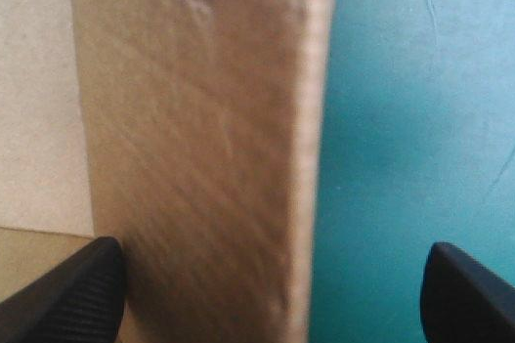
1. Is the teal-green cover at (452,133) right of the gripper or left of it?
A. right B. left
A
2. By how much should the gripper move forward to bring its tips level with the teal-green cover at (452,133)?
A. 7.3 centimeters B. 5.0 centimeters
B
